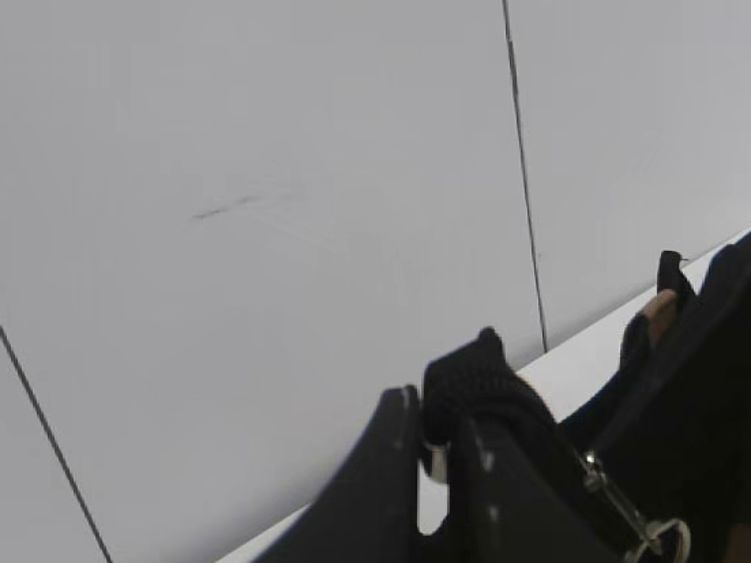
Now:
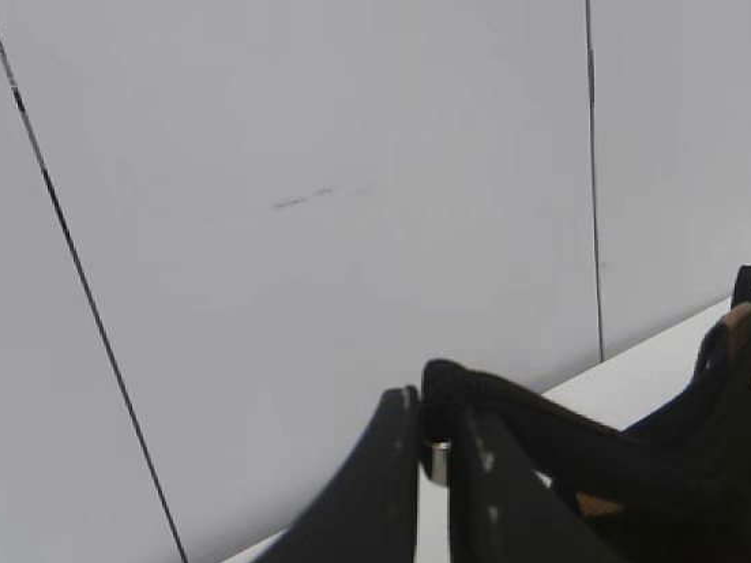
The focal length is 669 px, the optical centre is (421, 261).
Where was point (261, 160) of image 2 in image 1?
[174, 169]
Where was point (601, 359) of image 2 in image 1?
[545, 349]
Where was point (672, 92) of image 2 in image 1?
[595, 79]
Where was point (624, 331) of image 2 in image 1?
[566, 319]
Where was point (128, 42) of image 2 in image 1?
[17, 53]
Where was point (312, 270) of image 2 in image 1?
[239, 281]
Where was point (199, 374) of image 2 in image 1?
[124, 398]
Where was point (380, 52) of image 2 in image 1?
[294, 51]
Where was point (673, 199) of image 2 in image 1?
[604, 186]
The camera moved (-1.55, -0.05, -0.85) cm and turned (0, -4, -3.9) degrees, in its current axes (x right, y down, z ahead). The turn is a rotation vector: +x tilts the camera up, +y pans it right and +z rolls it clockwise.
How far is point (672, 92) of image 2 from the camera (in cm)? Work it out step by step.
Match in image 1: (595, 79)
Lens distortion: small
Corrected for the turn = (595, 79) rotated by (0, 4, 3.9) degrees = (658, 89)
Disparity in x = 658 - 672 = -14 px
Pixels from centre = 658 - 421 = 237 px
Depth = (focal length * move right - pixels from centre * move ahead) / disparity = (669 * (-1.55) - 237 * (-0.85)) / (-14) = (-1036.95 - (-201.45)) / (-14) = -835.5 / (-14) = 59.7 cm
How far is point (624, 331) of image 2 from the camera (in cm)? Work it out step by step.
Match in image 1: (566, 319)
Lens distortion: small
Corrected for the turn = (566, 319) rotated by (0, 4, 3.9) degrees = (611, 332)
Disparity in x = 611 - 624 = -13 px
Pixels from centre = 611 - 421 = 190 px
Depth = (focal length * move right - pixels from centre * move ahead) / disparity = (669 * (-1.55) - 190 * (-0.85)) / (-13) = (-1036.95 - (-161.5)) / (-13) = -875.45 / (-13) = 67.3 cm
